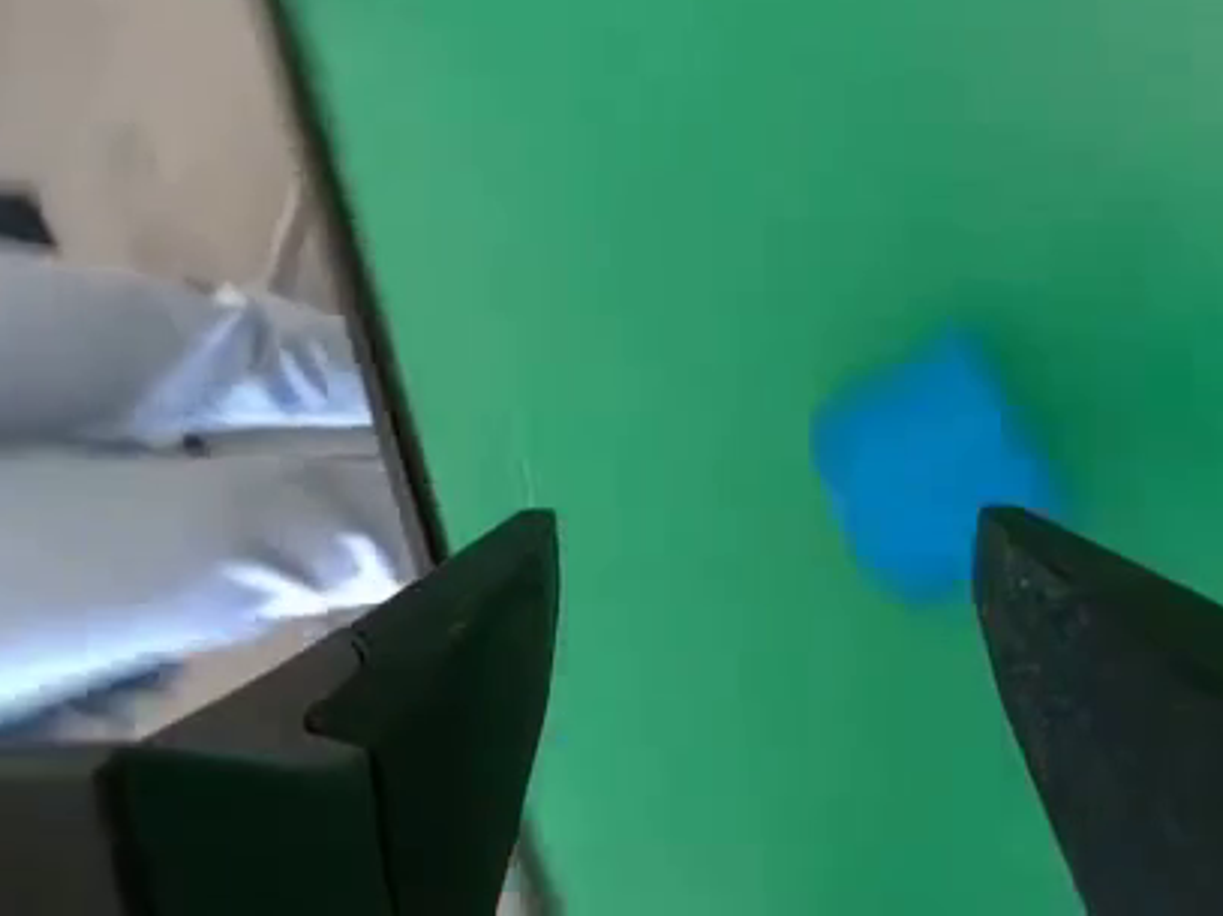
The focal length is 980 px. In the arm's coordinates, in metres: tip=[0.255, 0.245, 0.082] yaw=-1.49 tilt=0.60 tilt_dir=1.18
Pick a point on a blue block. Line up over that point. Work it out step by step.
Blue block: pixel (921, 451)
Spot straight below the gripper: (937, 455)
Gap right in the picture ≈ -0.003 m
Gap up in the picture ≈ 0.000 m
Picture right, in the arm's axes = (cos(yaw), sin(yaw)) = (cos(-1.49), sin(-1.49)) = (0.081, -0.997)
Picture up, in the arm's axes = (-sin(yaw), cos(yaw)) = (0.997, 0.081)
Move = gap right × picture right + gap up × picture up = -0.003 × (0.081, -0.997) + 0.000 × (0.997, 0.081) = (0.000, 0.003) m
Goal = tip + move = (0.255, 0.245) + (0.000, 0.003) = (0.255, 0.248) m
Length of the move = √(0.000² + 0.003²) = 0.003 m
Already lined up (within 0.02 m)? 0.003 < 0.02, so yes
